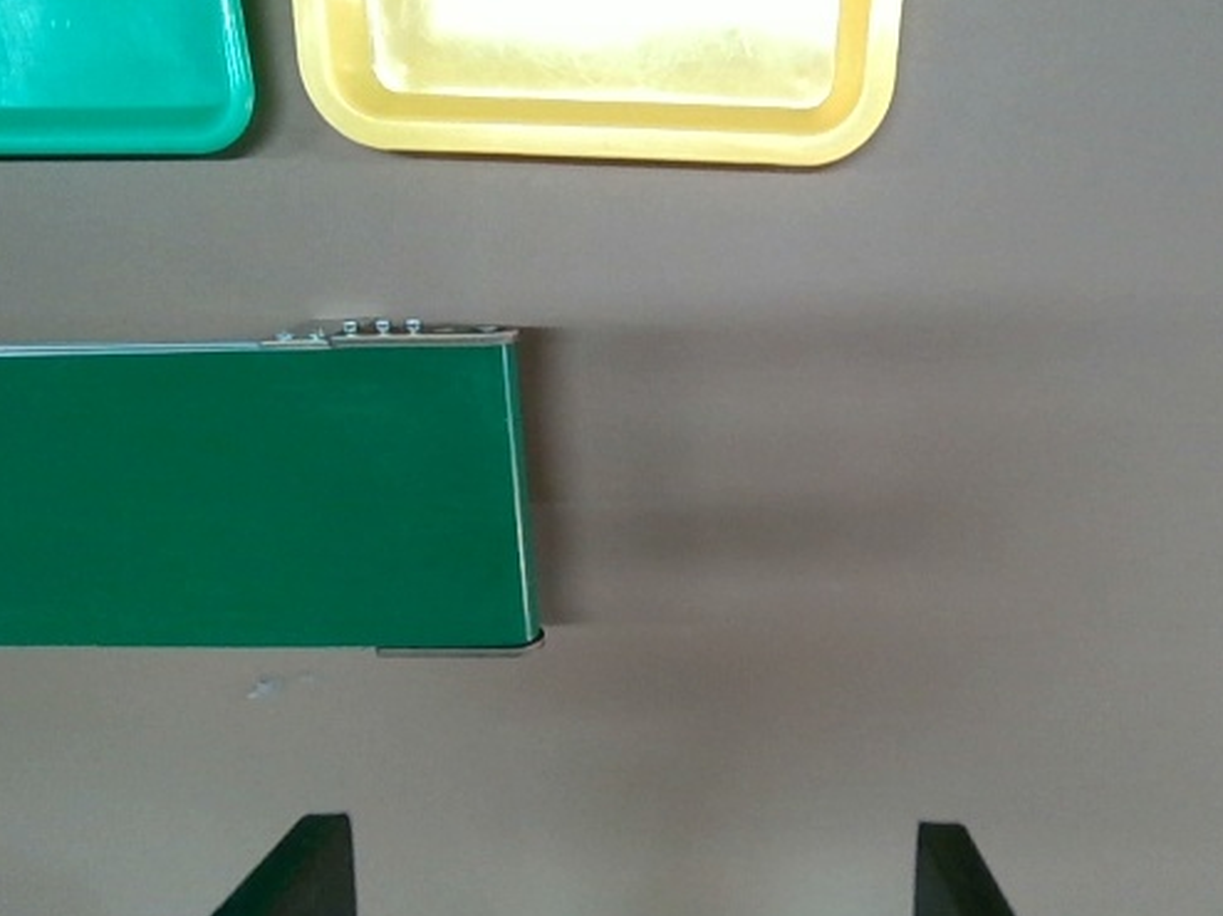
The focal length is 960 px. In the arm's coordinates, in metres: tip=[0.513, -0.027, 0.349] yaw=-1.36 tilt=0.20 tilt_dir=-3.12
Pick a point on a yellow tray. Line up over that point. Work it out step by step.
Yellow tray: pixel (587, 28)
Going straight down, the gripper lands at: (704, 402)
Offset right in the picture ≈ -0.052 m
Offset up in the picture ≈ 0.177 m
Picture right, in the arm's axes = (cos(yaw), sin(yaw)) = (cos(-1.36), sin(-1.36)) = (0.209, -0.978)
Picture up, in the arm's axes = (-sin(yaw), cos(yaw)) = (0.978, 0.209)
Move = offset right × picture right + offset up × picture up = -0.052 × (0.209, -0.978) + 0.177 × (0.978, 0.209) = (0.162, 0.088) m
New position = tip + move = (0.513, -0.027) + (0.162, 0.088) = (0.675, 0.061) m
Length of the move = √(0.162² + 0.088²) = 0.184 m
Lined up already (within 0.02 m)? 0.184 ≥ 0.02, so no
